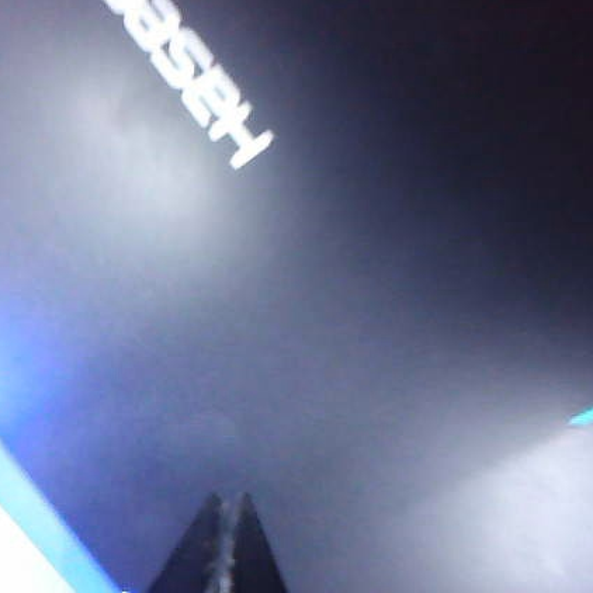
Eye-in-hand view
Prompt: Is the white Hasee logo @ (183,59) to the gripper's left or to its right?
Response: left

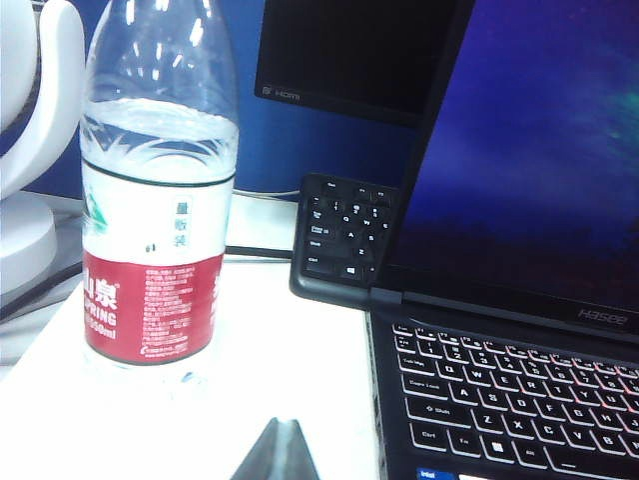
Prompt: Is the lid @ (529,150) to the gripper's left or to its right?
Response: right

